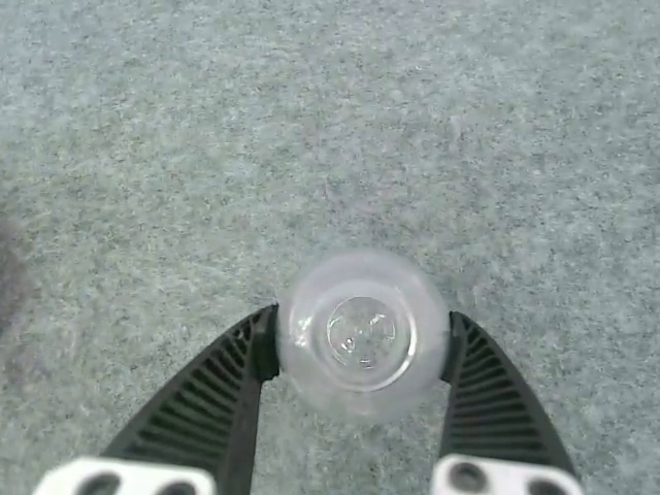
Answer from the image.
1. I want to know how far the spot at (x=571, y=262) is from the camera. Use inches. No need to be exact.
Measured from the camera, the spot at (x=571, y=262) is 9 in away.
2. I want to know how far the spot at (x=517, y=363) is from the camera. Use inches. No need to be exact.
Measured from the camera, the spot at (x=517, y=363) is 9 in away.
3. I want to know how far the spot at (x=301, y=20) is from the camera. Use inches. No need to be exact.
Measured from the camera, the spot at (x=301, y=20) is 13 in away.
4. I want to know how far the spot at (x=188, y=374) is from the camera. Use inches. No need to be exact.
Measured from the camera, the spot at (x=188, y=374) is 4 in away.
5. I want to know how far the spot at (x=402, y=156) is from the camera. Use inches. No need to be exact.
Measured from the camera, the spot at (x=402, y=156) is 11 in away.
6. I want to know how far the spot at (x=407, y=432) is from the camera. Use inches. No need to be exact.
Measured from the camera, the spot at (x=407, y=432) is 8 in away.
